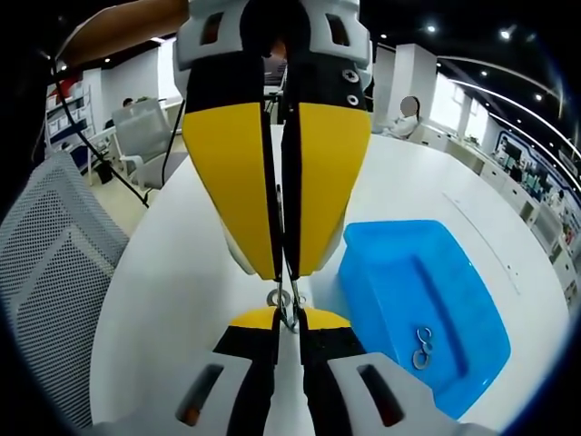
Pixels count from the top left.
- Between the spot at pixel (277, 219) and the spot at pixel (419, 297), which is nearer the lens?
- the spot at pixel (277, 219)
- The spot at pixel (398, 297) or the spot at pixel (410, 340), farther from camera?
- the spot at pixel (398, 297)
- So how far away from us is the spot at pixel (261, 288) in this picture?
- 15.7 cm
- How far from the camera would you say the spot at pixel (355, 277) is?
- 13.2 cm
- i need the depth for the spot at pixel (348, 241)
- 13.7 cm
- If I drew a straight line from the spot at pixel (277, 219) to the spot at pixel (410, 340), how long would it be?
- 15.8 cm
